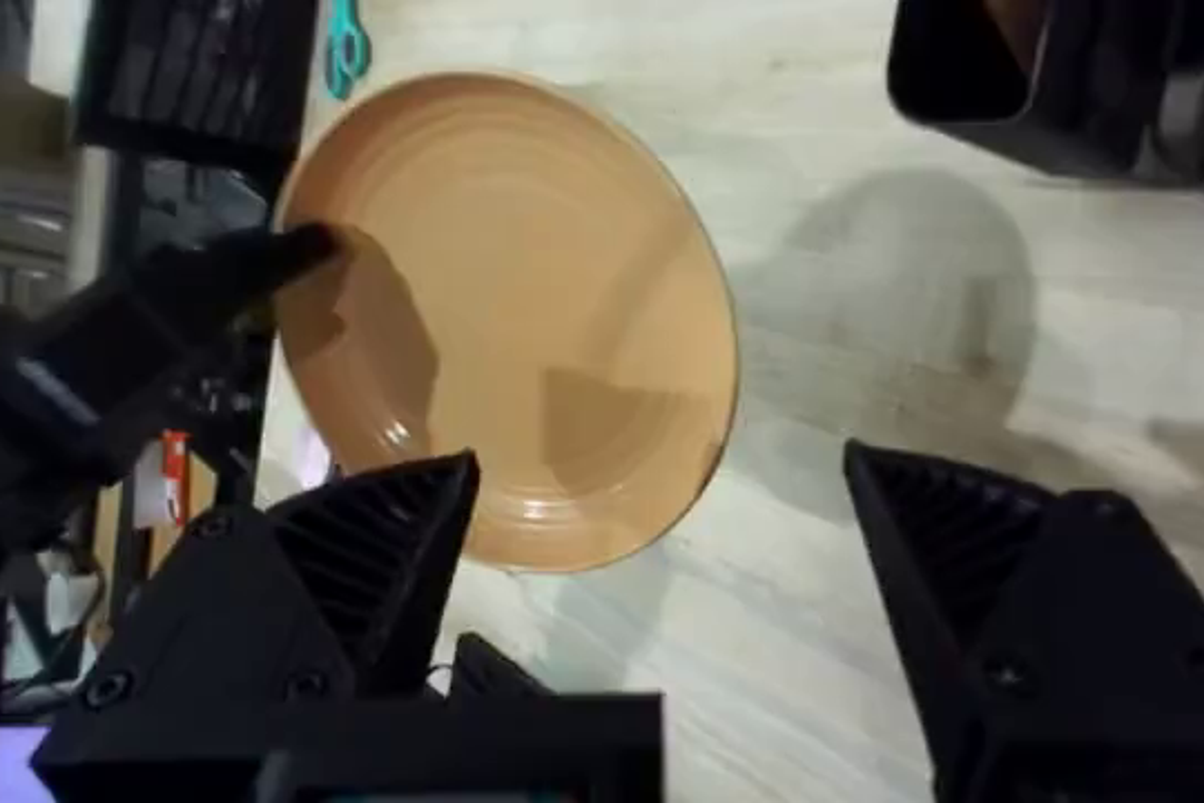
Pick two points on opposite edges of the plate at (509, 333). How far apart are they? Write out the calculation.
Physical span ~ 17.2 cm
Opposite edges: (294, 169), (717, 459)
Span in pixels = sqrt((717 - 294)**2 + (459 - 169)**2) = 513 px
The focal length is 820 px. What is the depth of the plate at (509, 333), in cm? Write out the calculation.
Distance = focal length * physical span / span in pixels = 820 * 17.2 / 513 = 27.5 cm
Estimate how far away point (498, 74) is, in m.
0.240
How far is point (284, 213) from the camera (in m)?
0.283
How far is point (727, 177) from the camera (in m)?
0.485
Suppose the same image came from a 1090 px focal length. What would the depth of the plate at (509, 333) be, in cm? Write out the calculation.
Distance = focal length * physical span / span in pixels = 1090 * 17.2 / 513 = 36.5 cm
